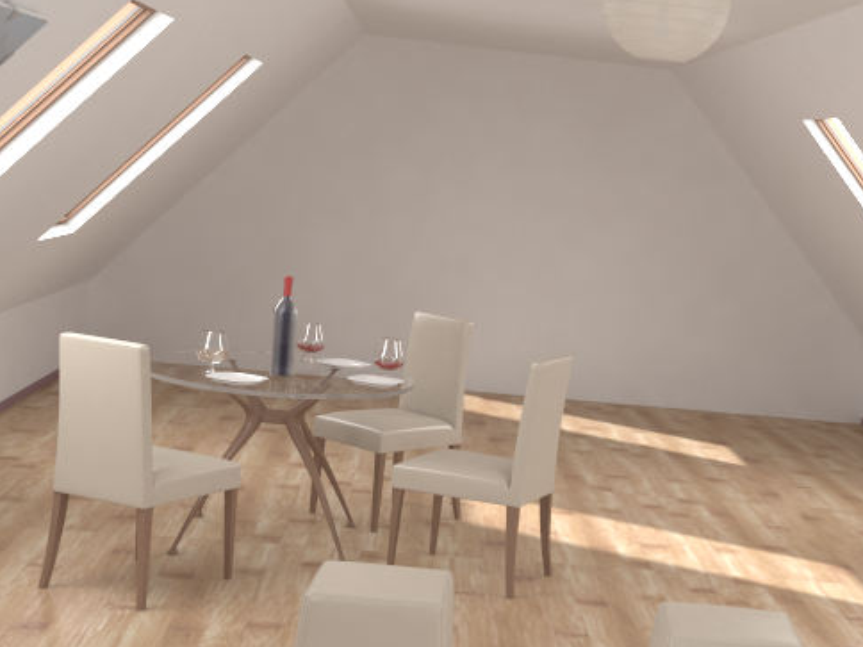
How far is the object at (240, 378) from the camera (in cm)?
660.3
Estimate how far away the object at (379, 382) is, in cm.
694.7
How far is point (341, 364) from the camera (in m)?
7.357
